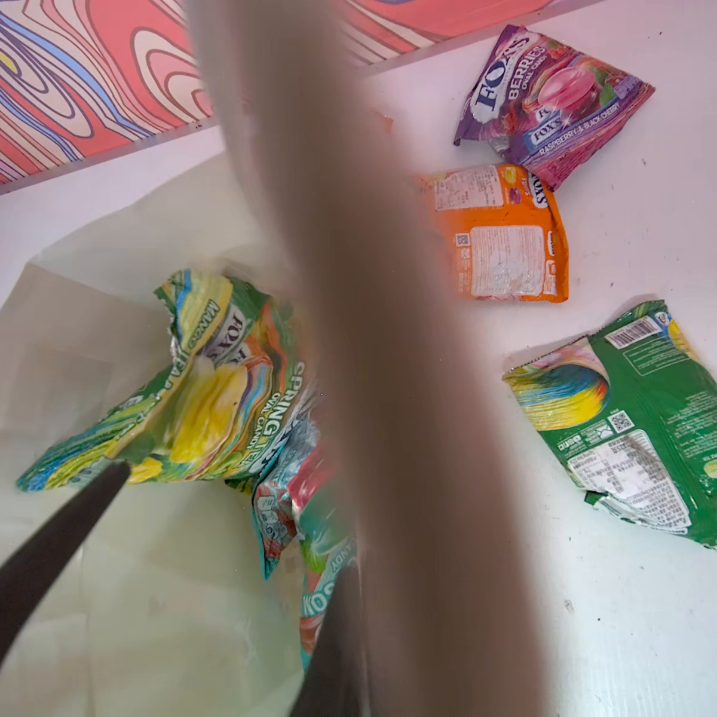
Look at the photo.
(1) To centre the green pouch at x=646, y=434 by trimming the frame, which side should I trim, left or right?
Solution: Left.
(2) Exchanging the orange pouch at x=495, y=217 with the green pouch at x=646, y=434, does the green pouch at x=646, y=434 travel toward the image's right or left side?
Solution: Left.
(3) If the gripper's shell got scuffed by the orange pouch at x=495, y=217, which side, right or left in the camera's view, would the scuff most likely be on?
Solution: Right.
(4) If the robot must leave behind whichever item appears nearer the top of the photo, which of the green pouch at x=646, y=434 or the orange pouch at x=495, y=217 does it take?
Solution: The green pouch.
